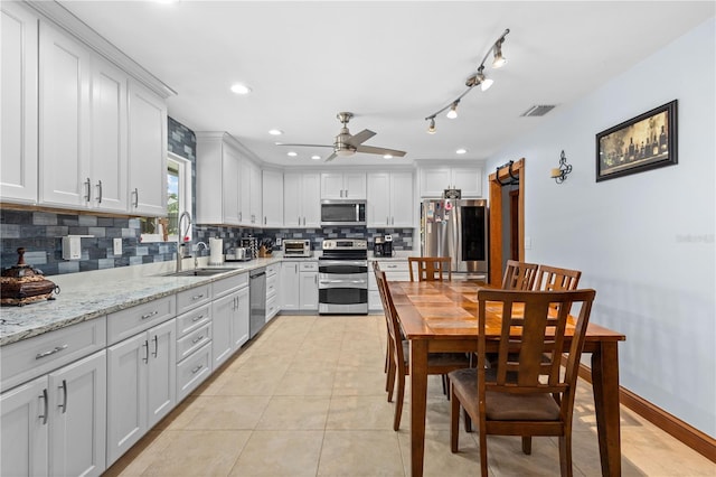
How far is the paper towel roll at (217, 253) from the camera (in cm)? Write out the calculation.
Opposite edges: (216, 237), (216, 265)
Real size ≈ 31.7 cm
Size in the image = 265 − 237 = 28 px
Focal length ≈ 340 px
Distance = focal length × real size ÷ size in the image = 340 × 31.7 ÷ 28 = 384.9 cm
